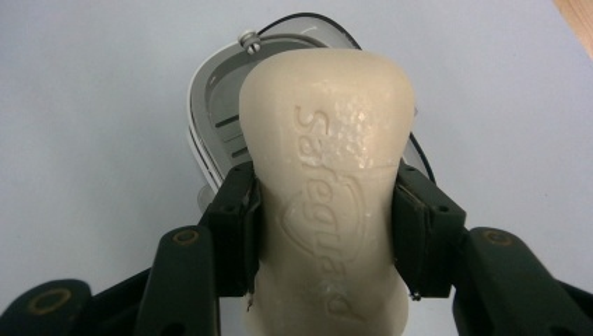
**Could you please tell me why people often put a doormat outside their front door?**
It lets people wipe dirt and moisture off their shoes before they come inside.

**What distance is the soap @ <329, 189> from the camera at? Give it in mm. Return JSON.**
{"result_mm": 78}

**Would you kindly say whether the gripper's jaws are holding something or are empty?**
The jaws are closed around an object, holding it between them.

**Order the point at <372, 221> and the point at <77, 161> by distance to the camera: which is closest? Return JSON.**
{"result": "point at <372, 221>"}

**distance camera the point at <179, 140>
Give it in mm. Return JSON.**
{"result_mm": 184}

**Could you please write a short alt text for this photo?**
A black gripper holds a cream bar of Safeguard soap above a grey container on a white surface.

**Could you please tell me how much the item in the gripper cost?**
Can't tell from the photo.

